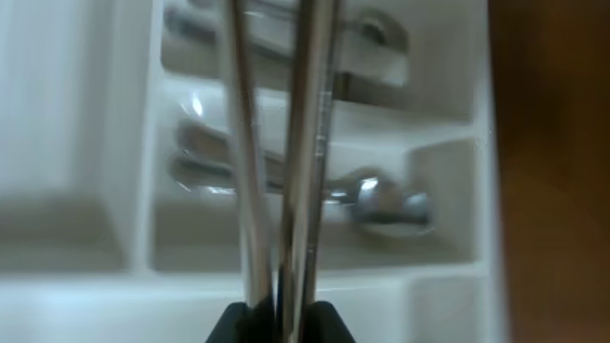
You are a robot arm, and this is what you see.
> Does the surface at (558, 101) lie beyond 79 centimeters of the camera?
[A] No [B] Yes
A
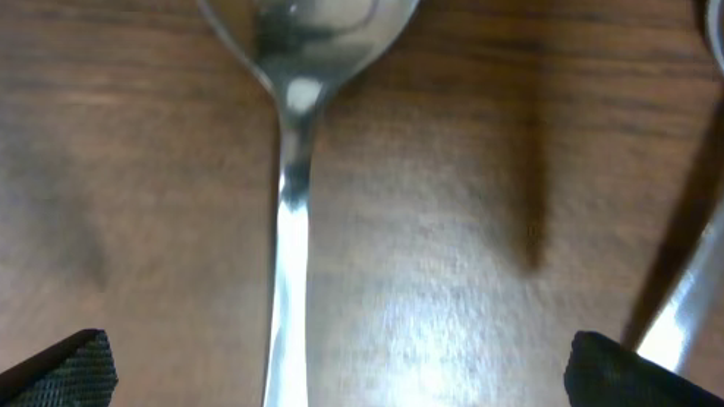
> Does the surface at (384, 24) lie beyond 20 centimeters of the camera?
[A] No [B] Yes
A
